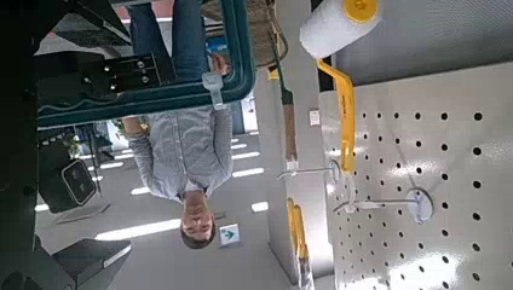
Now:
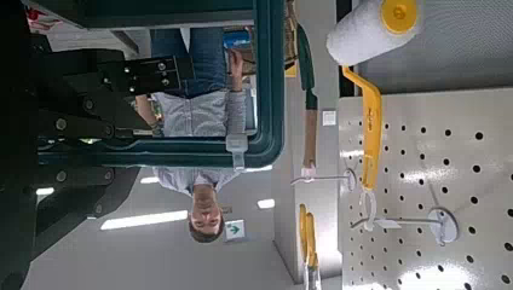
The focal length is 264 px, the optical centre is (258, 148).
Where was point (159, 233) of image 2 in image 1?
[152, 244]
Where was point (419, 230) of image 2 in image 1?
[399, 212]
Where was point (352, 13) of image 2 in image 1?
[319, 8]
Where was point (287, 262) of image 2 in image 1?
[284, 266]
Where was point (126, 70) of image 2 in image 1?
[106, 69]
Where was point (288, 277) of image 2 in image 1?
[286, 279]
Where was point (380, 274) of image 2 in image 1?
[368, 259]
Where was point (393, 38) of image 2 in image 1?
[358, 27]
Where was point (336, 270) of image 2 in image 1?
[330, 268]
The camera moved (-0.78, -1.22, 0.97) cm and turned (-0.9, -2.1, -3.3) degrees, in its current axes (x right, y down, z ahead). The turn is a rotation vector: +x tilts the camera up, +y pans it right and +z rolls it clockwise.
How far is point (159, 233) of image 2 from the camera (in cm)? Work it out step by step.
Match in image 1: (152, 244)
Lens distortion: small
Corrected for the turn = (152, 244) rotated by (0.9, 2.1, 3.3) degrees = (159, 232)
Shift in y = 232 - 233 = -1 px, too small to triangulate
Depth: about 311.9 cm
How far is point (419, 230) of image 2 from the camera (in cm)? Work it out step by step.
Match in image 1: (399, 212)
Lens distortion: small
Corrected for the turn = (399, 212) rotated by (0.9, 2.1, 3.3) degrees = (407, 217)
Shift in y = 217 - 230 = -13 px
Pixels from centre = 217 - 148 = 69 px
Depth = (focal length * move down - pixels from centre * move ahead) / shift = (264 * (-1.22) - 69 * 0.97) / (-13) = (-322.08 - 66.93) / (-13) = -389.01 / (-13) = 29.9 cm
